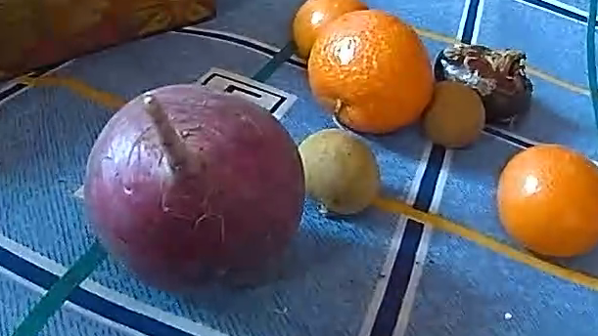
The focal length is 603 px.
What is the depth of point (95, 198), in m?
0.135
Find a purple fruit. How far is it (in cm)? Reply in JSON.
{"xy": [195, 187], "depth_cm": 12.2}
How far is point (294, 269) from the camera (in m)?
0.164
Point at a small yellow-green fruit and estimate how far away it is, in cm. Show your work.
Position in the image: (340, 170)
Edges: (333, 128), (349, 216)
Span in the image = √((349 - 333)² + (216 - 128)²) = 89 px
True span ≈ 2.7 cm
Depth = focal length · true span / span in the image = 603 · 2.7 / 89 = 18.3 cm
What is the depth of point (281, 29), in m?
0.280
